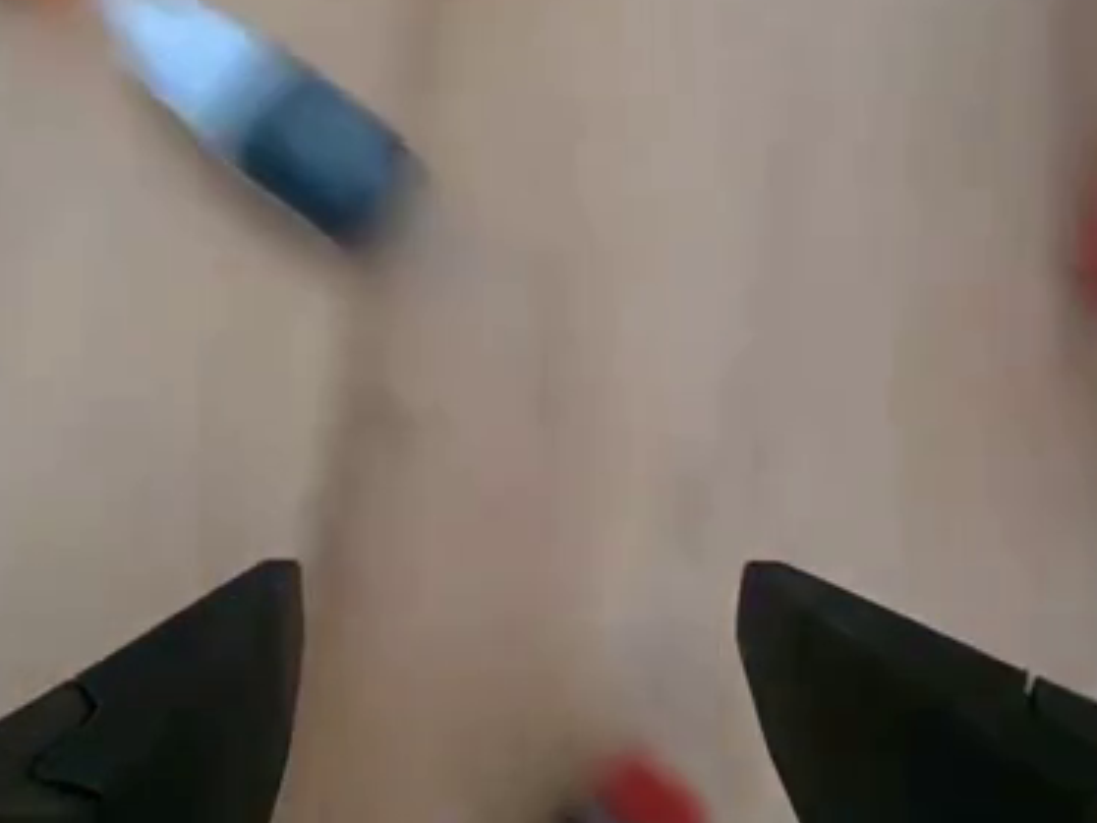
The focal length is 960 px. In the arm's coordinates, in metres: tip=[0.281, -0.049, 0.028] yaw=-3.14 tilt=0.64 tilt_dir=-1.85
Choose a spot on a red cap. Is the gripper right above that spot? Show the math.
Red cap: at (647, 800)
Spot straight below the gripper: (470, 630)
Offset right in the image ≈ 0.026 m
Offset up in the image ≈ -0.024 m
Image right, in the arm's axes = (cos(yaw), sin(yaw)) = (cos(-3.14), sin(-3.14)) = (-1.000, -0.002)
Image up, in the arm's axes = (-sin(yaw), cos(yaw)) = (0.002, -1.000)
Move = offset right × image right + offset up × image up = 0.026 × (-1.000, -0.002) + (-0.024) × (0.002, -1.000) = (-0.026, 0.024) m
Target = tip + move = (0.281, -0.049) + (-0.026, 0.024) = (0.255, -0.025) m
Distance to move = √((-0.026)² + 0.024²) = 0.035 m
Lined up (within 0.02 m)? 0.035 ≥ 0.02, so no
